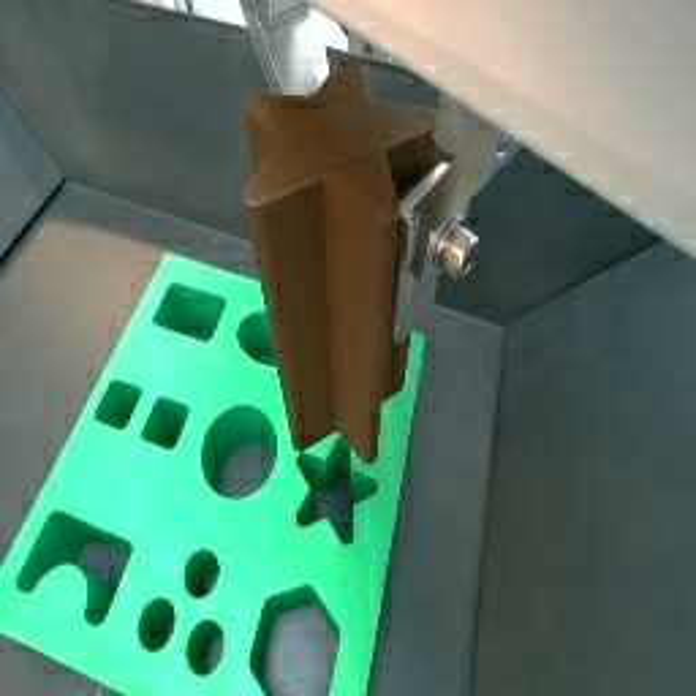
Query: Is pixel [555, 425] nearer the camera than pixel [213, 534], or is it the reverse?
Options: pixel [213, 534] | pixel [555, 425]
Result: pixel [213, 534]
Query: Is pixel [120, 471] nearer the camera than pixel [31, 479], or is it the reverse?
Options: pixel [120, 471] | pixel [31, 479]
Result: pixel [120, 471]
Query: Is pixel [93, 161] nearer the camera than pixel [221, 640], or is it the reverse?
Options: pixel [93, 161] | pixel [221, 640]
Result: pixel [221, 640]
Query: What's the depth to pixel [224, 376]?
Options: 123 cm | 63 cm | 32 cm | 242 cm
Result: 32 cm
